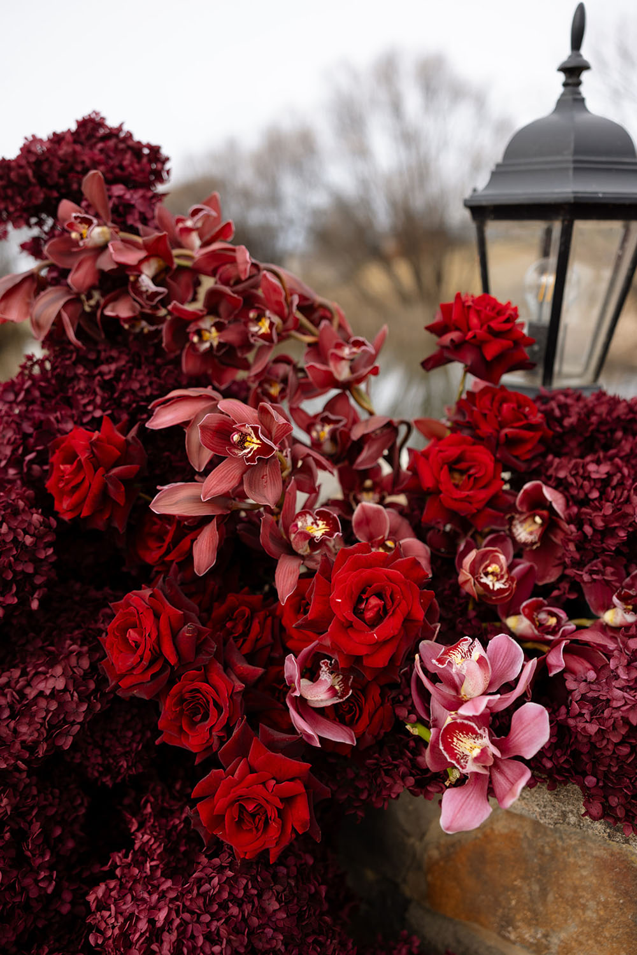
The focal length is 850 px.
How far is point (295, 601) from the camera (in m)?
0.59
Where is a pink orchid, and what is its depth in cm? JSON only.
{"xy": [484, 762], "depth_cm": 51.9}
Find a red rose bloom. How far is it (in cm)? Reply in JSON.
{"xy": [371, 608], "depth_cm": 53.2}
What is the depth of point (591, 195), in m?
0.75
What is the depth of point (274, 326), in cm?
69.8
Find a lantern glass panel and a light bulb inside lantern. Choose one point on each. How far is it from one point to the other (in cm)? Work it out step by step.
Lantern glass panel: at (525, 282), depth ≈ 89.1 cm
Light bulb inside lantern: at (544, 303), depth ≈ 85.8 cm
Gap in the image plane ≈ 3.1 cm
Depth gap = 89.1 - 85.8 = 3.3 cm
Total distance = √(gap in the image plane² + depth gap²) = √(3.1² + 3.3²) = 4.5 cm
